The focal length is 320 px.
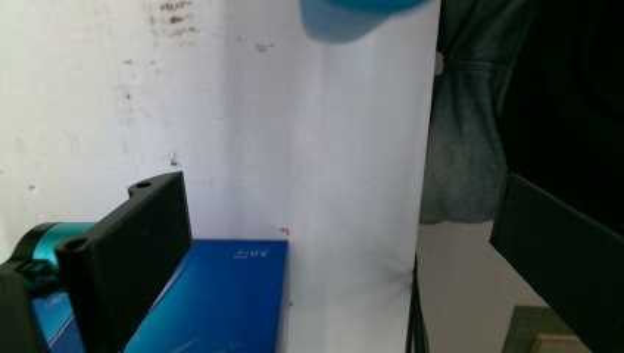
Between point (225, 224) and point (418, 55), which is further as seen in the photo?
point (225, 224)

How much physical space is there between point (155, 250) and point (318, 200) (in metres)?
0.266

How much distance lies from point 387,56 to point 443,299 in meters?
1.236

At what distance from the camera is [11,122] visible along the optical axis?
314 mm

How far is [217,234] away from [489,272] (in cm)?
123.4

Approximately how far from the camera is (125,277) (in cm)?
6.9

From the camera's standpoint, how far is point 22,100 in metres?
0.308

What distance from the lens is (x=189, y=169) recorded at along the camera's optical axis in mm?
329

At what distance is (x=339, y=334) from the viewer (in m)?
0.395

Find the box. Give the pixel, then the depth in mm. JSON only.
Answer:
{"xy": [222, 294], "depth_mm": 264}

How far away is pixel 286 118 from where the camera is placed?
12.41 inches

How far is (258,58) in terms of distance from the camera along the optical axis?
0.979ft

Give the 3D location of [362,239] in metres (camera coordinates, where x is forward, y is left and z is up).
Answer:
(0.356, -0.056, -0.069)

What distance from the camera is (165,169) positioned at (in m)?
0.329

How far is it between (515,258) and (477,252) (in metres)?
1.288

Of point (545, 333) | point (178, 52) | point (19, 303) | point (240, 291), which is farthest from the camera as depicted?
point (545, 333)

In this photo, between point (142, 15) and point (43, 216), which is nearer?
point (142, 15)

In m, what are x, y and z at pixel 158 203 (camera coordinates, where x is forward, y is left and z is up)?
(0.081, 0.039, -0.007)
